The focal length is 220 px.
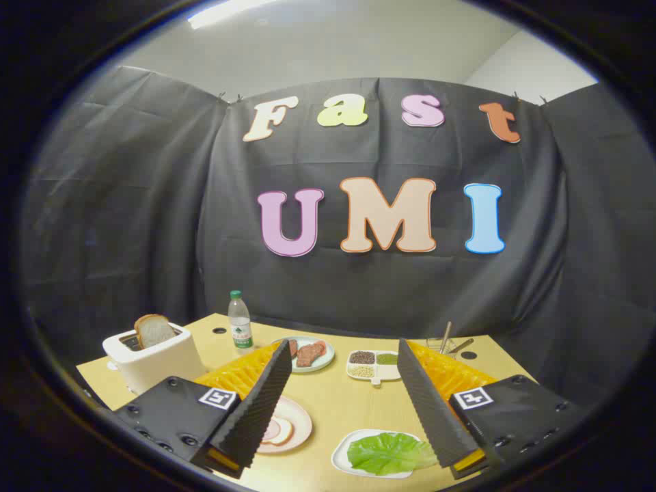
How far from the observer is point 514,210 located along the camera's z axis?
0.694m

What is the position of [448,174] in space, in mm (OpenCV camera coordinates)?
(483, -344, 779)

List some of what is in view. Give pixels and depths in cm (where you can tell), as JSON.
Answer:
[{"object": "toaster", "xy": [153, 358]}, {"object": "pink plate", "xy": [296, 428]}, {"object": "divided dish", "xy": [374, 365], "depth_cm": 52.1}, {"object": "leafy greens", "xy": [389, 452]}]

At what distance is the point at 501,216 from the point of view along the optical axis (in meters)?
0.715

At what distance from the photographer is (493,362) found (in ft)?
1.412

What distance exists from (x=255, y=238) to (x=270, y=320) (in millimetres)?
438

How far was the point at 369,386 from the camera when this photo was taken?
43.9cm

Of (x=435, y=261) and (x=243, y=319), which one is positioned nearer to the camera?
(x=243, y=319)

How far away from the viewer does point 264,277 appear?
3.215ft

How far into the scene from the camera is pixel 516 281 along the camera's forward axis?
663 millimetres

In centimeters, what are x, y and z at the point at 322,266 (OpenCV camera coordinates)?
(-2.5, 9.7, 91.3)

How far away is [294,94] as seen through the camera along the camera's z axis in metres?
0.972

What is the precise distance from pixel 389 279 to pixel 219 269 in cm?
79.5

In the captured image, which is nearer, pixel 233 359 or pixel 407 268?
pixel 233 359

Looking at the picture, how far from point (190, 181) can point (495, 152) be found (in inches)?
58.34

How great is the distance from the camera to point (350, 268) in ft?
2.896

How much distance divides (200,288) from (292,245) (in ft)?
1.827

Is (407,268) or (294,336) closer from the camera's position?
(294,336)
